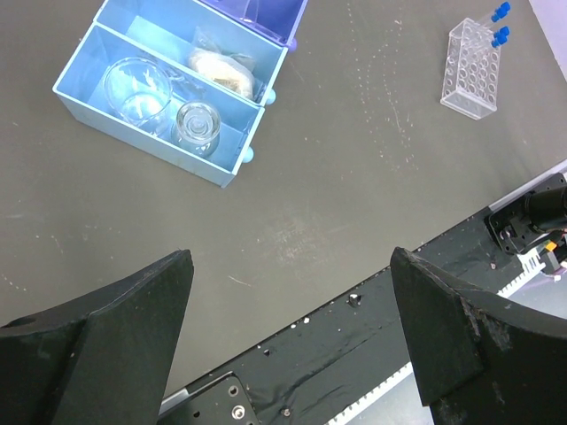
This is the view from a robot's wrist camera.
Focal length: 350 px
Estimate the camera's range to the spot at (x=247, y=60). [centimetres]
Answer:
The depth is 39.4 cm.
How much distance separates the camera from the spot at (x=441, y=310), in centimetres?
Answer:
It's roughly 9.8 cm from the lens.
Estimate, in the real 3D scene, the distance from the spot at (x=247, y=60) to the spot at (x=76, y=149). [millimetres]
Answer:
It's about 206 mm.
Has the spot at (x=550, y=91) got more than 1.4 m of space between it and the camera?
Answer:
No.
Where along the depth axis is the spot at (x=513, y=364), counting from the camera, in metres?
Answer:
Looks like 0.066 m.
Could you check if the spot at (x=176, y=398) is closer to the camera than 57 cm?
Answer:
Yes.
